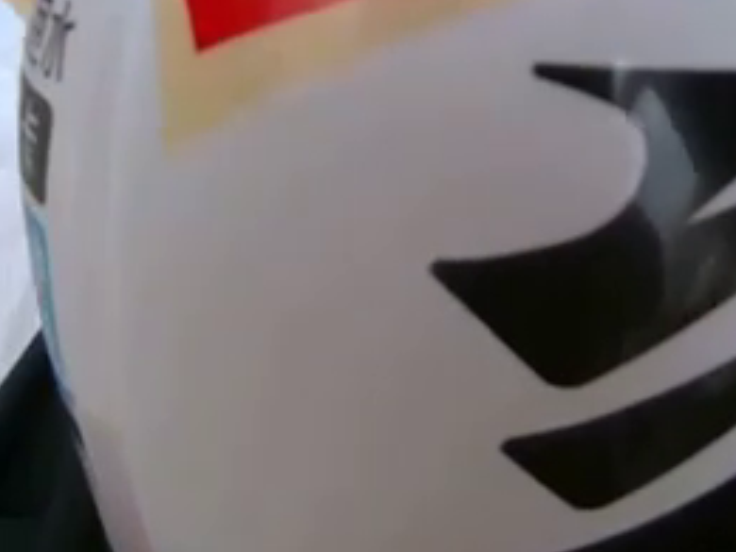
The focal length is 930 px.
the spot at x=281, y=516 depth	6.6cm
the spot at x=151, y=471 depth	6.8cm
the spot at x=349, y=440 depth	6.2cm
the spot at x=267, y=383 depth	6.2cm
